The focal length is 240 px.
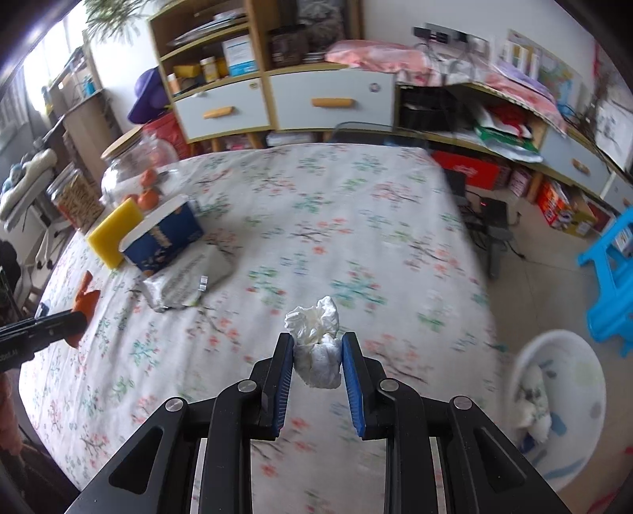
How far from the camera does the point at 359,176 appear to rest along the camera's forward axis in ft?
0.97

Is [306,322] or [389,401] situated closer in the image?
[389,401]

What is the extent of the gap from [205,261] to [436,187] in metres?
0.29

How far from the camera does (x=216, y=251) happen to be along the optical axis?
9.13 inches

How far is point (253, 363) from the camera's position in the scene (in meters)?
0.18

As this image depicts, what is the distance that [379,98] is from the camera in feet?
1.76

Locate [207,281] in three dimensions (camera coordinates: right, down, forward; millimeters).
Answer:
(-106, 3, 220)

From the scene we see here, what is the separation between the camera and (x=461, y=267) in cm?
20.9

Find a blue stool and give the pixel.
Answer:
(613, 285)

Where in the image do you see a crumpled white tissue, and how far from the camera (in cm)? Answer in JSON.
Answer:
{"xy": [317, 332], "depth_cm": 11.9}

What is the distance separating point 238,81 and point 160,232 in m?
0.67

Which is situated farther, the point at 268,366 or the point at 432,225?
the point at 432,225

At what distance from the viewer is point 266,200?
0.29 m

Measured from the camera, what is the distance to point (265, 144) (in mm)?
781

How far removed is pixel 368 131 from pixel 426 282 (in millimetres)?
639

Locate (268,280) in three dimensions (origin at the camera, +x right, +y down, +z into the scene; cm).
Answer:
(-4.6, 0.1, 22.4)

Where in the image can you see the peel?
[85,299]

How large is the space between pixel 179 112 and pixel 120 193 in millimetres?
663

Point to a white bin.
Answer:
(558, 407)

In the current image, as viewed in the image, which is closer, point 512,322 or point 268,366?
point 268,366

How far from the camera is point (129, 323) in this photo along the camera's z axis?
0.21 meters
